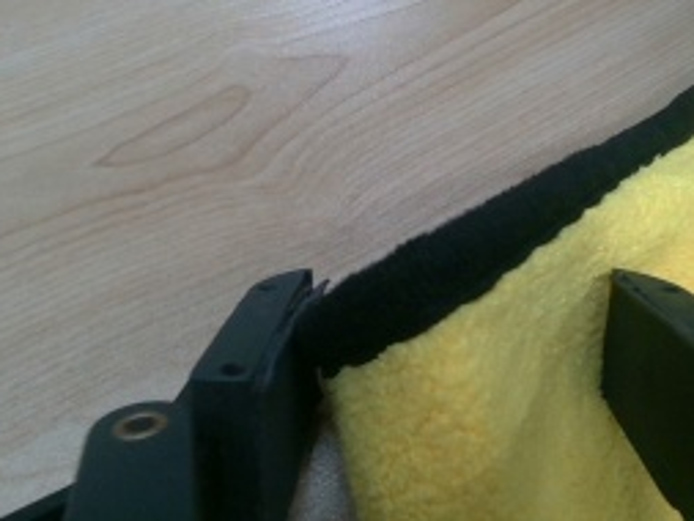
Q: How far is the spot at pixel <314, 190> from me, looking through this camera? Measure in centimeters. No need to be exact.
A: About 13 cm
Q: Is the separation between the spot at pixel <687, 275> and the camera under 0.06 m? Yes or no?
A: No
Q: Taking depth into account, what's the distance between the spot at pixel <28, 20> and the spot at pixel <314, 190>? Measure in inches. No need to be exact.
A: About 3 in
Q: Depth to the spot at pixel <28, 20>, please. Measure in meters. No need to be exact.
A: About 0.15 m
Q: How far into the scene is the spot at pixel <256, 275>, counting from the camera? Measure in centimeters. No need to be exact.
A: About 12 cm
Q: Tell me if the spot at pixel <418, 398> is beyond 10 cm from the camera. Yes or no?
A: No
